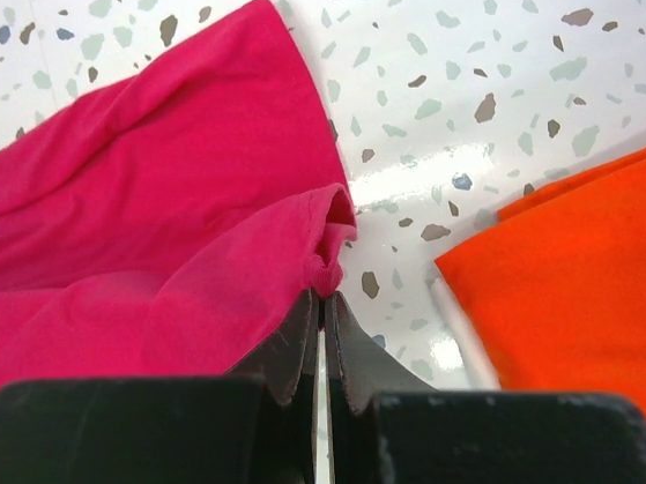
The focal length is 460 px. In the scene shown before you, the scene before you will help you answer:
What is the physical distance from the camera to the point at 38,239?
346 millimetres

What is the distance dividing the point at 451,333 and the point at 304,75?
219 mm

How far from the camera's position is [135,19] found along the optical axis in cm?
36.7

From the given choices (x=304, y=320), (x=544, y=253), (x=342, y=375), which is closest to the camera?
(x=342, y=375)

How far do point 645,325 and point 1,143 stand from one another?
1.640 feet

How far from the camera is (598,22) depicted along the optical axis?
0.318 metres

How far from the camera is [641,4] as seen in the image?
0.314 m

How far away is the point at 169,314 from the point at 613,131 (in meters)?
0.326

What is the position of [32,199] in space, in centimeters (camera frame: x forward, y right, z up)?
(34.9, -22.4, 3.3)

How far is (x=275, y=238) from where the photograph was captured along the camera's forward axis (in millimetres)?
242

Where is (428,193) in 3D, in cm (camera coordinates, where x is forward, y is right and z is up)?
(33.6, 7.8, 3.6)

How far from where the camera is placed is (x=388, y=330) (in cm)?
34.1

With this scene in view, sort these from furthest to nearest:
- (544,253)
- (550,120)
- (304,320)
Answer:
1. (550,120)
2. (544,253)
3. (304,320)

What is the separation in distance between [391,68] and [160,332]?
0.246 m

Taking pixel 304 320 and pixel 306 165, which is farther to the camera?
pixel 306 165

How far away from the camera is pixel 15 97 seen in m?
0.382

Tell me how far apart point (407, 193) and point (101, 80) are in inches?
10.44

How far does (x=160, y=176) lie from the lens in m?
0.343

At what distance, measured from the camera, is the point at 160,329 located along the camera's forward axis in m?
0.282

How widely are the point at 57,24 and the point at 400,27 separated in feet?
0.928

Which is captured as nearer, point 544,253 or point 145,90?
point 544,253

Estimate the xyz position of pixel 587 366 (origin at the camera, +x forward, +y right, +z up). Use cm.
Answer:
(26.9, 15.9, -7.5)

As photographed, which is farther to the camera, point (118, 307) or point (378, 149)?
point (378, 149)
